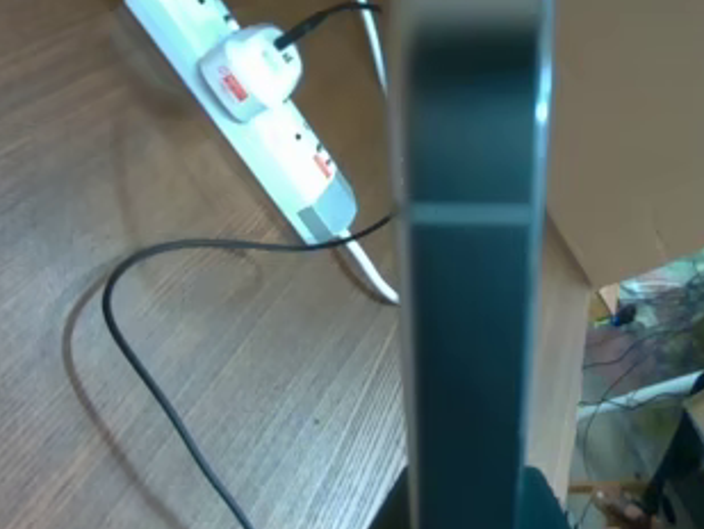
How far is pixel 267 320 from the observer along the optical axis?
477mm

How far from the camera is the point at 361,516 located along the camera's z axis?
1.575 feet

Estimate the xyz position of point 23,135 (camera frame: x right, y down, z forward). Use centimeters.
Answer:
(-15.9, -6.4, 39.3)

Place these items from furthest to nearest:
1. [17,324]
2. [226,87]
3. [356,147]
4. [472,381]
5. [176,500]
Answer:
1. [356,147]
2. [226,87]
3. [176,500]
4. [17,324]
5. [472,381]

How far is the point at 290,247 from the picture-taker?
0.52 metres

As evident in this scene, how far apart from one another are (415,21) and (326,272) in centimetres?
49.3

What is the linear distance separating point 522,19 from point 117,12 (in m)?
0.47

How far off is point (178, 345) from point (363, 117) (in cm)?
30.1

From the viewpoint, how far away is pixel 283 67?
0.48m

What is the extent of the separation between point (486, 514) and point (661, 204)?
0.87 m

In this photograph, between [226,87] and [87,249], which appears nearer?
[87,249]

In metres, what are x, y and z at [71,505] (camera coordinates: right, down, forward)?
(-0.119, 0.104, 0.348)

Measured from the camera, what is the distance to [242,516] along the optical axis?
410 mm

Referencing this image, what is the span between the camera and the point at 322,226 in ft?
1.71

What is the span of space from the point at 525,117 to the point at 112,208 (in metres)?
0.40

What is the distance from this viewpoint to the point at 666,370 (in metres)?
2.22

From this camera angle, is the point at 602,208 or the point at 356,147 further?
the point at 602,208

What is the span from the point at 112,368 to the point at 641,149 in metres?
0.65

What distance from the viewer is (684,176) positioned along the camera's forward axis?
81.6cm

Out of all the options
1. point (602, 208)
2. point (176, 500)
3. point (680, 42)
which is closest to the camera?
point (176, 500)

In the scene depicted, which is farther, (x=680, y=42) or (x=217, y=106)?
(x=680, y=42)

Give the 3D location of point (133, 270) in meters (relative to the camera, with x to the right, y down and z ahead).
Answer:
(-0.112, 0.002, 0.414)

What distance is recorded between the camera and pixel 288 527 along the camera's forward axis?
1.420 ft
